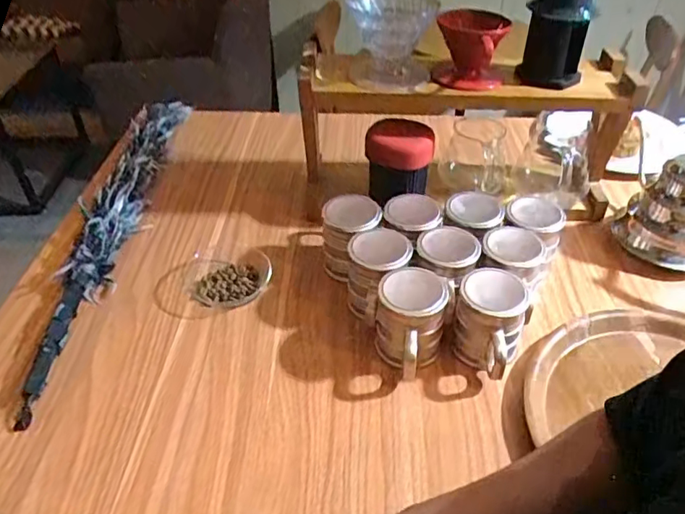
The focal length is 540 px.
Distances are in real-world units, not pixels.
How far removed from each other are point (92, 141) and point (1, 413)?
2.292m

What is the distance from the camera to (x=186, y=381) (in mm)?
580

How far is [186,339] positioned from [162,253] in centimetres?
15.9

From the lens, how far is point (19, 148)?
97.77 inches

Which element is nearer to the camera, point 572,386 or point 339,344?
point 572,386

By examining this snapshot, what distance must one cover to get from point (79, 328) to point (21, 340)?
0.060 meters

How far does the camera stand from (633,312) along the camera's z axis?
610 millimetres

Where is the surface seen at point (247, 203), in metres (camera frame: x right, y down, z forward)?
(-0.141, -0.079, 0.822)

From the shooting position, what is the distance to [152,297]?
2.231 ft

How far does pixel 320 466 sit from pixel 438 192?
463 millimetres

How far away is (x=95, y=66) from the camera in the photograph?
2.268m

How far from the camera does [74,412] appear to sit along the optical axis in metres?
0.555

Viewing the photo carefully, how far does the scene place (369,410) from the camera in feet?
1.794

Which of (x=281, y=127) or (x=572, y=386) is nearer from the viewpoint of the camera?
(x=572, y=386)

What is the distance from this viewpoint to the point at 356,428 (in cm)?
53.4

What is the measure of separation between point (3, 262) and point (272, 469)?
2.062 meters

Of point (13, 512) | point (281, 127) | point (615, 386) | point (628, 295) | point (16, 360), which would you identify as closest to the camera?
point (13, 512)

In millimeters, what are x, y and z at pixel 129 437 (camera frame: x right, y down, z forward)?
(-203, 173, 537)

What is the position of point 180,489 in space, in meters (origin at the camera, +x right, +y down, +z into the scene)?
(-0.144, 0.208, 0.498)

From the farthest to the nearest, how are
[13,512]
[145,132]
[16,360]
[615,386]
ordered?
1. [145,132]
2. [16,360]
3. [615,386]
4. [13,512]

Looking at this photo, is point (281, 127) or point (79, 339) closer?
point (79, 339)

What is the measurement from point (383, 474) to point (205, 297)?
0.304 meters

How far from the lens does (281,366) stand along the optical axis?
590 millimetres
